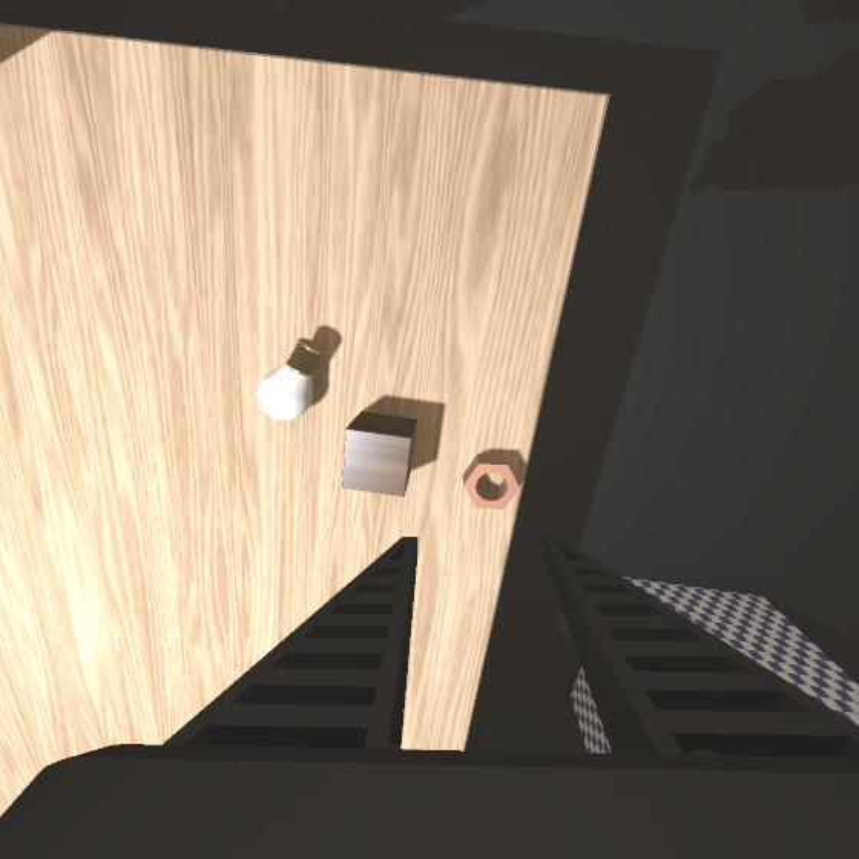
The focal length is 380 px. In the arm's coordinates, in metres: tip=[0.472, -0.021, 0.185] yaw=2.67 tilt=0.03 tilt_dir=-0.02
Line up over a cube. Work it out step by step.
Cube: at (379, 453)
Where the gripper would land: (464, 417)
Offset right in the image ≈ -0.051 m
Offset up in the image ≈ -0.010 m
Image right, in the arm's axes = (cos(yaw), sin(yaw)) = (cos(2.67), sin(2.67)) = (-0.891, 0.454)
Image up, in the arm's axes = (-sin(yaw), cos(yaw)) = (-0.454, -0.891)
Move = offset right × image right + offset up × image up = -0.051 × (-0.891, 0.454) + (-0.010) × (-0.454, -0.891) = (0.050, -0.014) m
New position = tip + move = (0.472, -0.021) + (0.050, -0.014) = (0.522, -0.035) m
Distance to move = √(0.050² + (-0.014)²) = 0.052 m
Lined up before moving (within 0.02 m)? 0.052 ≥ 0.02, so no
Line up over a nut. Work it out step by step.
Nut: at (497, 493)
Where the gripper would land: (464, 417)
Offset right in the image ≈ 0.022 m
Offset up in the image ≈ -0.052 m
Image right, in the arm's axes = (cos(yaw), sin(yaw)) = (cos(2.67), sin(2.67)) = (-0.891, 0.454)
Image up, in the arm's axes = (-sin(yaw), cos(yaw)) = (-0.454, -0.891)
Move = offset right × image right + offset up × image up = 0.022 × (-0.891, 0.454) + (-0.052) × (-0.454, -0.891) = (0.004, 0.056) m
New position = tip + move = (0.472, -0.021) + (0.004, 0.056) = (0.476, 0.035) m
Distance to move = √(0.004² + 0.056²) = 0.056 m
Lined up before moving (within 0.02 m)? 0.056 ≥ 0.02, so no
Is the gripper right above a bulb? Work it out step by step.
Bulb: at (290, 382)
Where the gripper would land: (464, 417)
Offset right in the image ≈ -0.103 m
Offset up in the image ≈ 0.030 m
Image right, in the arm's axes = (cos(yaw), sin(yaw)) = (cos(2.67), sin(2.67)) = (-0.891, 0.454)
Image up, in the arm's axes = (-sin(yaw), cos(yaw)) = (-0.454, -0.891)
Move = offset right × image right + offset up × image up = -0.103 × (-0.891, 0.454) + 0.030 × (-0.454, -0.891) = (0.078, -0.073) m
New position = tip + move = (0.472, -0.021) + (0.078, -0.073) = (0.550, -0.094) m
Distance to move = √(0.078² + (-0.073)²) = 0.107 m
Lined up (within 0.02 m)? 0.107 ≥ 0.02, so no
